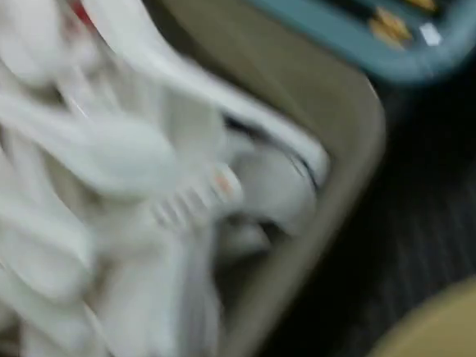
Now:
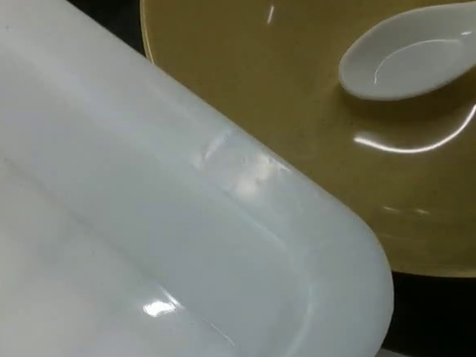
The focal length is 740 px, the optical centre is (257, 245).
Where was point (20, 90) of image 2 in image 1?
out of view
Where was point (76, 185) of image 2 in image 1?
out of view
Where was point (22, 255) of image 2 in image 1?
out of view
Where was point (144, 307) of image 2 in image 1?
out of view
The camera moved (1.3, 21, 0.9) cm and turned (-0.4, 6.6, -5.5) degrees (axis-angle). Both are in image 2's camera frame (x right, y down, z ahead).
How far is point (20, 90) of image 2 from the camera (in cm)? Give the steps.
In image 1: out of view, so can't triangulate
Depth ≈ 23.2 cm
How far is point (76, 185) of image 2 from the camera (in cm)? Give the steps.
In image 1: out of view, so can't triangulate
Depth ≈ 28.3 cm
